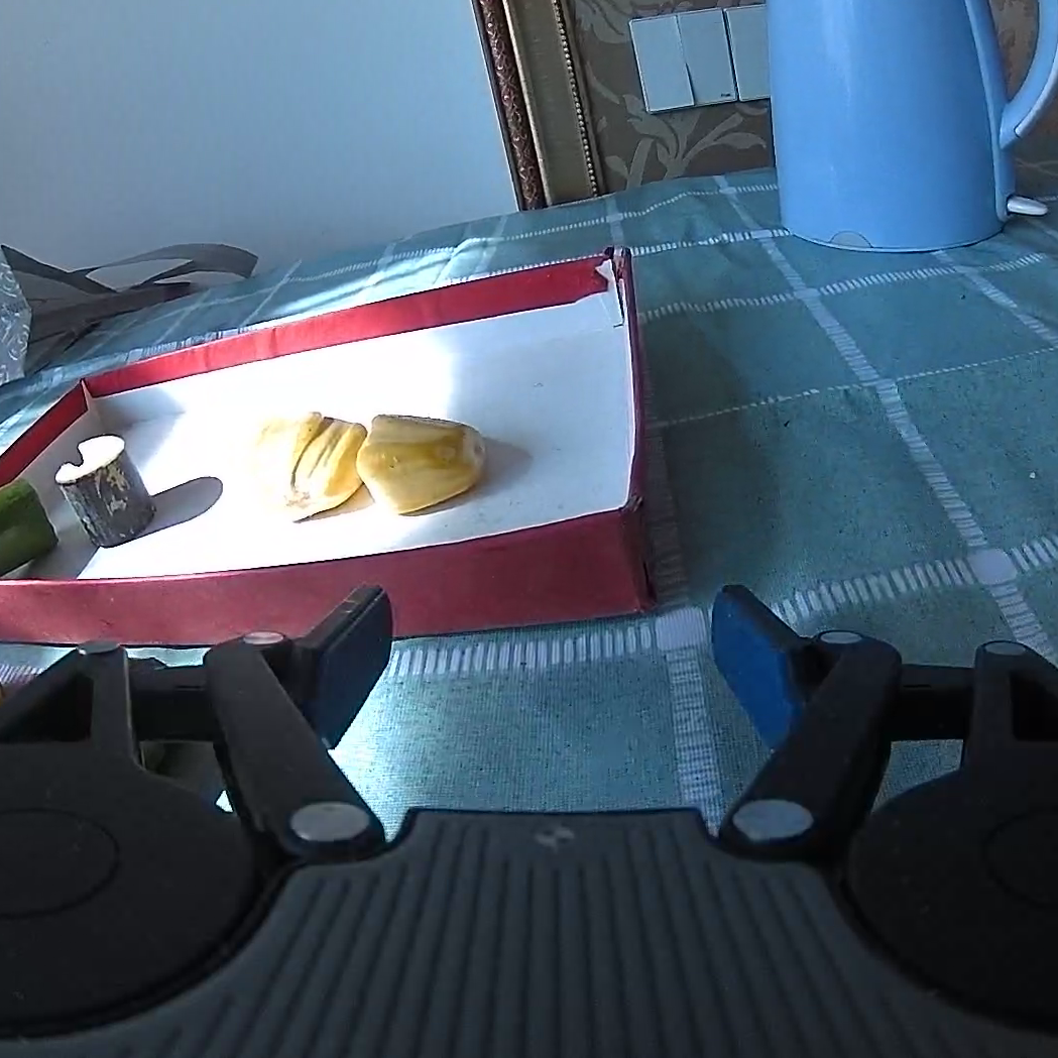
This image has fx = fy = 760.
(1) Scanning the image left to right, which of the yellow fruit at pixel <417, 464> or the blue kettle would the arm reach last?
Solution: the blue kettle
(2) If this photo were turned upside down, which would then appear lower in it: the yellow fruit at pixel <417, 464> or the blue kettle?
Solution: the blue kettle
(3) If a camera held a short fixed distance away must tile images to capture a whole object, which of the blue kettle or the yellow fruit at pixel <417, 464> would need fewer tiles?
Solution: the yellow fruit
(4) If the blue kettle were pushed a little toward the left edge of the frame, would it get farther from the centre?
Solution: no
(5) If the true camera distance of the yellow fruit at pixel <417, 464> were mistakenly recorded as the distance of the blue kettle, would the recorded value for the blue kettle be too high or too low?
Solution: too low
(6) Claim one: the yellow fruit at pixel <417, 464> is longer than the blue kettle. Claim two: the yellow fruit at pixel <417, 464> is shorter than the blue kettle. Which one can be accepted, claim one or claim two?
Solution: claim two
